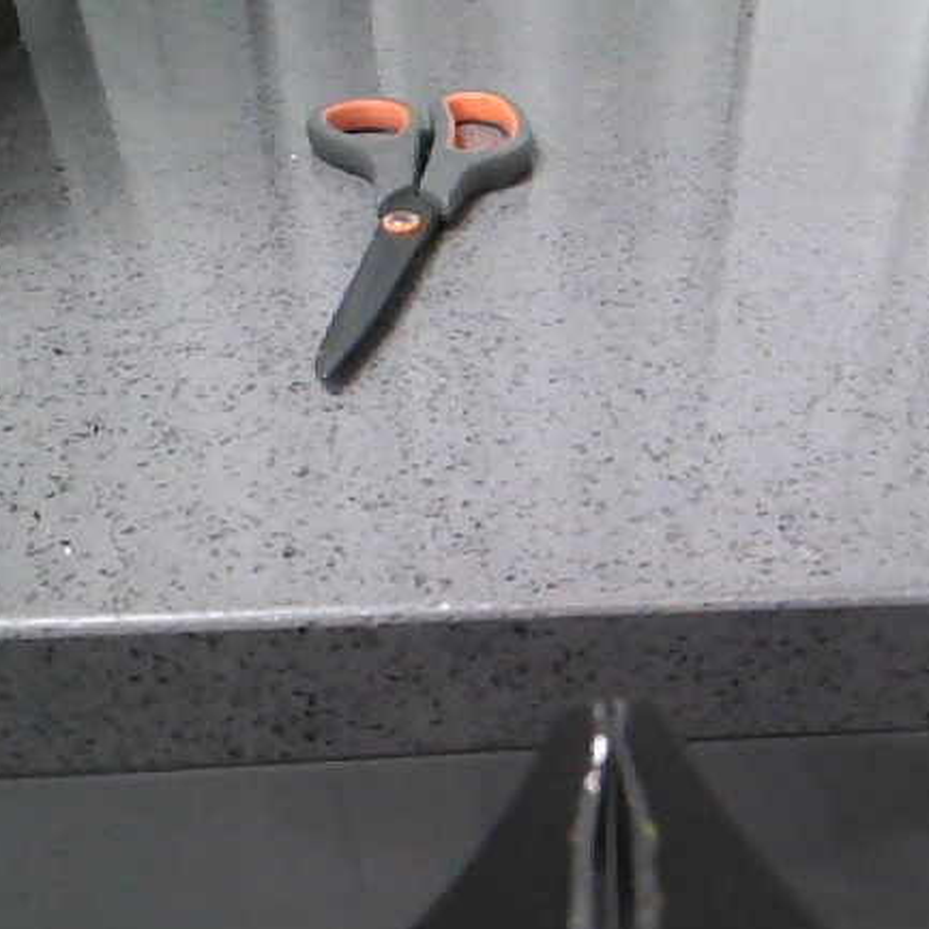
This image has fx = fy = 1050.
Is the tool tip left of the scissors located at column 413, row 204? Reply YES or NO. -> NO
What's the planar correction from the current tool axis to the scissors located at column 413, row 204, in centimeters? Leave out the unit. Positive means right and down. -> [-5.7, -4.0]
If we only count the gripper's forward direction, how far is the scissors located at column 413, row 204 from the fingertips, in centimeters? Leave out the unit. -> 23.3
